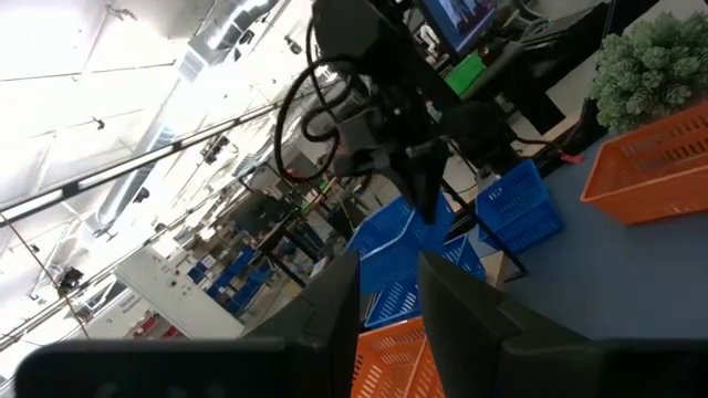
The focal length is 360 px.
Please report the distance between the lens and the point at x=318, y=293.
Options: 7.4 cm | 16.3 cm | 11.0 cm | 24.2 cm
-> 7.4 cm
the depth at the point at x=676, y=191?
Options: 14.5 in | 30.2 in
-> 14.5 in
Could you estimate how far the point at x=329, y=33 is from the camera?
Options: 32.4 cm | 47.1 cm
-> 32.4 cm
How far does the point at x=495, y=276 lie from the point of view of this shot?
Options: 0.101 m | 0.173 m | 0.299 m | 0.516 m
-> 0.516 m
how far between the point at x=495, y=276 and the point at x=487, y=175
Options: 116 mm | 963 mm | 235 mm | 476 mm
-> 235 mm
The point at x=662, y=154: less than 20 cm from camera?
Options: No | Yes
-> No
